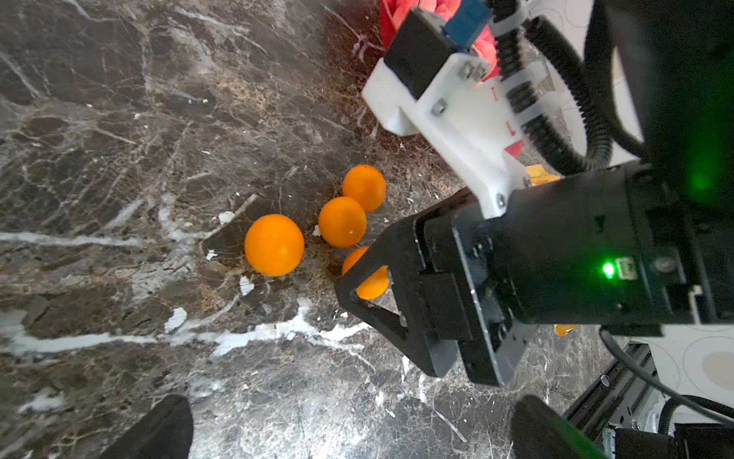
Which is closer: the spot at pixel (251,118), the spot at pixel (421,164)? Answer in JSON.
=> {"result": "spot at pixel (251,118)"}
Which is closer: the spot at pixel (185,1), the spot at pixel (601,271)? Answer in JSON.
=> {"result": "spot at pixel (601,271)"}
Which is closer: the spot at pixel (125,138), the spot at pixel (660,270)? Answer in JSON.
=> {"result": "spot at pixel (660,270)"}
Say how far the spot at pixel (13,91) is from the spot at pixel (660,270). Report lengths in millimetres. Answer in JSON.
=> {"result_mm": 264}
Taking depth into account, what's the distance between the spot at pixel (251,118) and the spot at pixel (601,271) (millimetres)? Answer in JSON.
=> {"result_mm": 205}
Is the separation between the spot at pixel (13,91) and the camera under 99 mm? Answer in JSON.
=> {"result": false}
